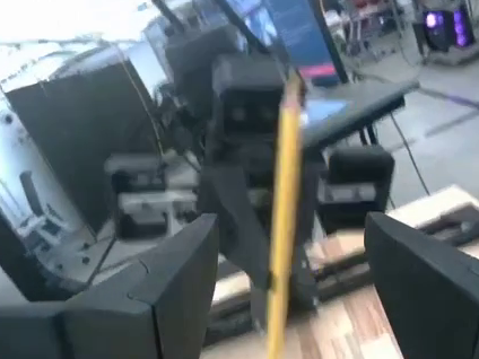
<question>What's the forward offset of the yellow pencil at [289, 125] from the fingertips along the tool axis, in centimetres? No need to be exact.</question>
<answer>5 cm</answer>
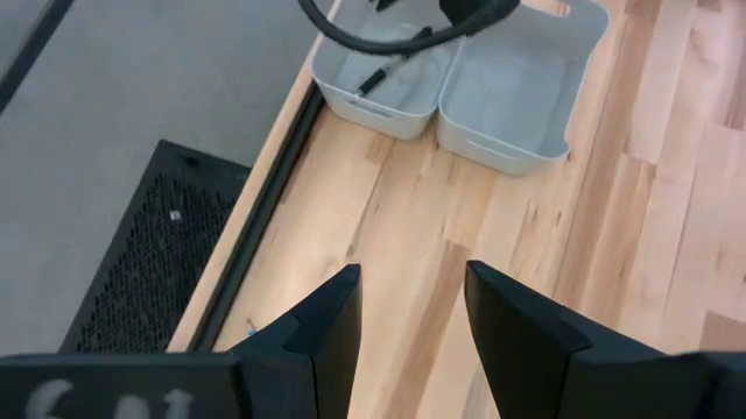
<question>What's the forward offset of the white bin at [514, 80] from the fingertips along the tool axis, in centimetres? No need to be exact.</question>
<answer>40 cm</answer>
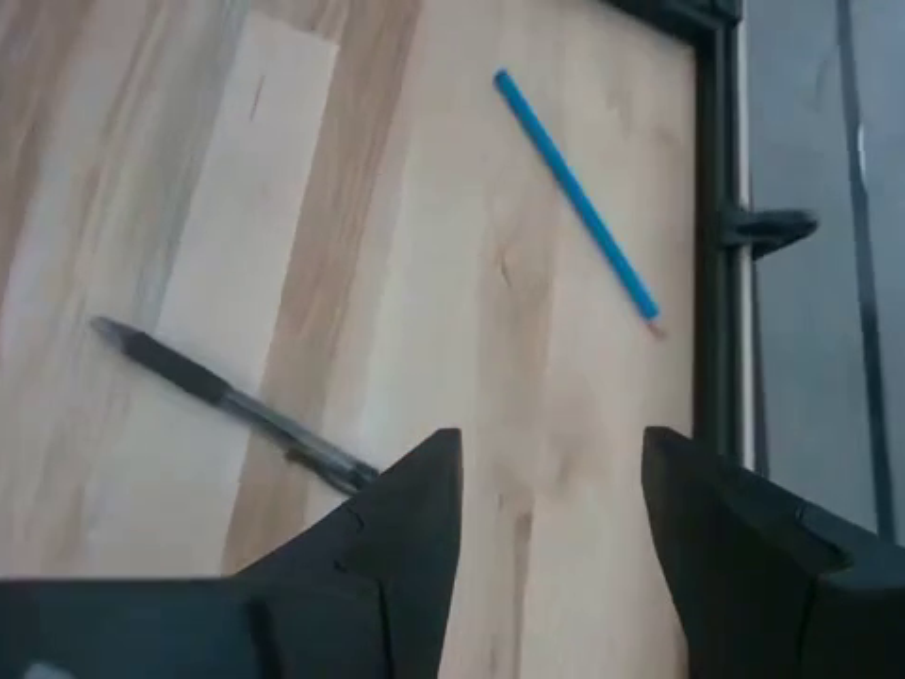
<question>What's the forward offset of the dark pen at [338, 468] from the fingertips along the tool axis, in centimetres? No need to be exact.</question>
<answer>12 cm</answer>
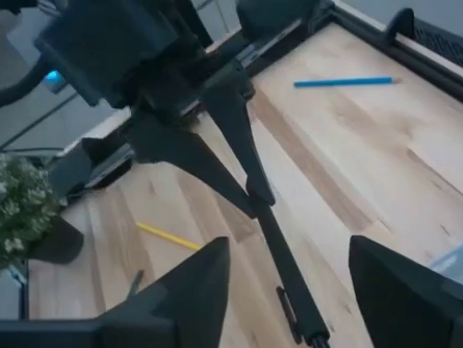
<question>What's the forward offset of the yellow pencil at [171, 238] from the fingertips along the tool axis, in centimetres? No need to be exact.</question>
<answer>36 cm</answer>
